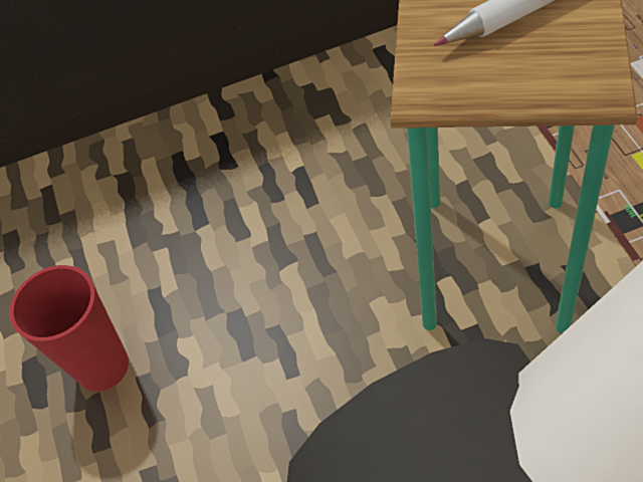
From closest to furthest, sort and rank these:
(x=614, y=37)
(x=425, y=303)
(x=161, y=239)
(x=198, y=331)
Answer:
(x=614, y=37) → (x=425, y=303) → (x=198, y=331) → (x=161, y=239)

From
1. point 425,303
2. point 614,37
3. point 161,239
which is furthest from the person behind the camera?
point 161,239

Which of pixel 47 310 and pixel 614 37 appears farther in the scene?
pixel 47 310

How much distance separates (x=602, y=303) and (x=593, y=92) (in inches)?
10.21

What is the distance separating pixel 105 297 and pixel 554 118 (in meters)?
0.465

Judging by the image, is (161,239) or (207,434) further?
(161,239)

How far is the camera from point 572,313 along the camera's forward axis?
2.241ft

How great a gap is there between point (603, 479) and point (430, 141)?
511mm

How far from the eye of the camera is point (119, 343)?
28.32 inches

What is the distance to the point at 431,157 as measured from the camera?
0.736 m

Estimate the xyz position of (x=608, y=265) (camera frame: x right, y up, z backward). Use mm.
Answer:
(246, -21, -738)

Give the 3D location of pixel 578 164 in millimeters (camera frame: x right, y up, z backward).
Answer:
(478, 143, -1601)

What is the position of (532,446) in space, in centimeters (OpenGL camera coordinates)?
(5.9, -5.7, -24.0)

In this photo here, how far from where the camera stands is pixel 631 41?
175.4 centimetres

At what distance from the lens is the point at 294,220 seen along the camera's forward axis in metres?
0.810

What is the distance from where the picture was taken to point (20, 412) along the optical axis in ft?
2.413

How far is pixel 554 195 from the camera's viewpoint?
0.764 m

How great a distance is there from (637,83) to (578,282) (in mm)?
1181

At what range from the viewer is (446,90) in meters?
0.504

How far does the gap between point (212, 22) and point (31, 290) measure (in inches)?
17.03

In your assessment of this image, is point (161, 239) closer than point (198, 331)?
No

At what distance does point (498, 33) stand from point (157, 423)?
0.415 m

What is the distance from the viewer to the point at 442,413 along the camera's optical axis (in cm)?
24.8
